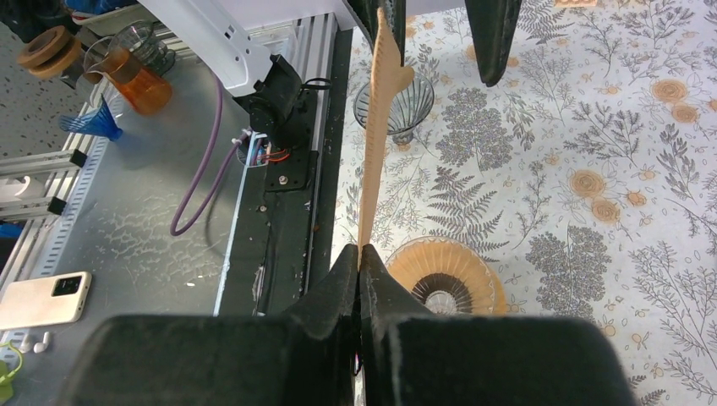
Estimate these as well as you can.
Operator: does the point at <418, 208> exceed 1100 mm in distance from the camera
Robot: no
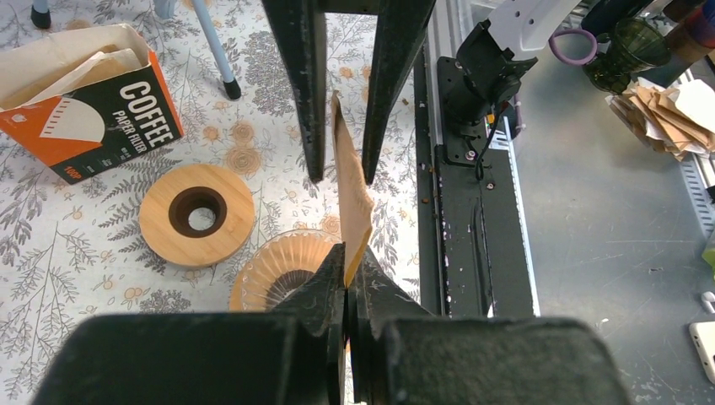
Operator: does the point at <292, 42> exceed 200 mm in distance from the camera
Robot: no
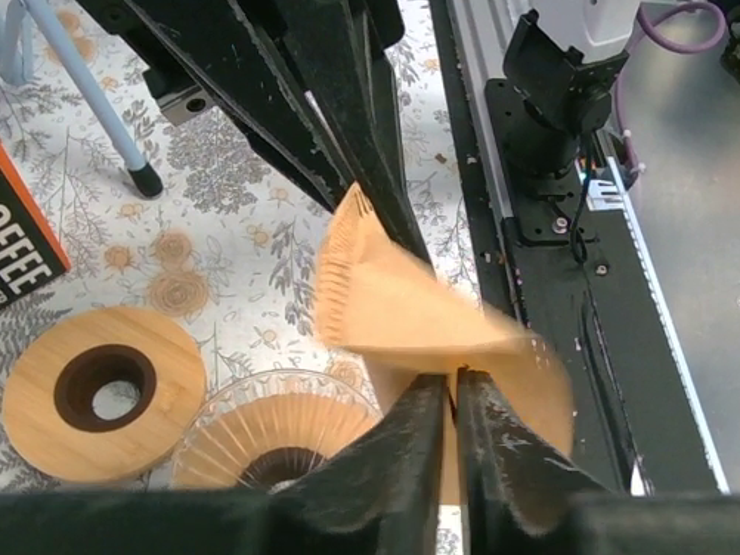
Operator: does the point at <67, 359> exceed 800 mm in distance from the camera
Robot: no
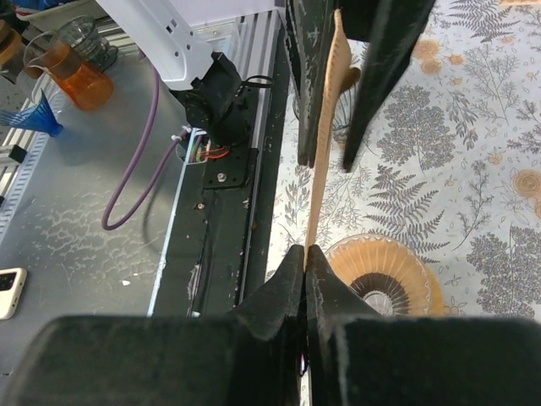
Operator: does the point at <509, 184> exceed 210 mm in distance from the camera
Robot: yes
